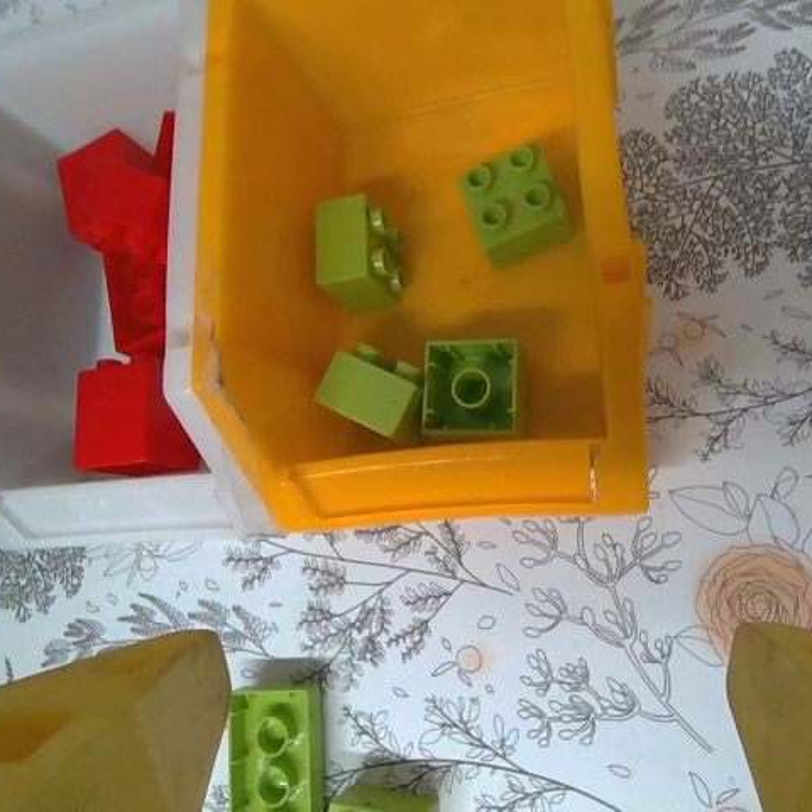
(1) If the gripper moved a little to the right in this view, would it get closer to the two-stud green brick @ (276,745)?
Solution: No.
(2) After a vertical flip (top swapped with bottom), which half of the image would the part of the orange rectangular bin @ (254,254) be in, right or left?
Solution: Left.
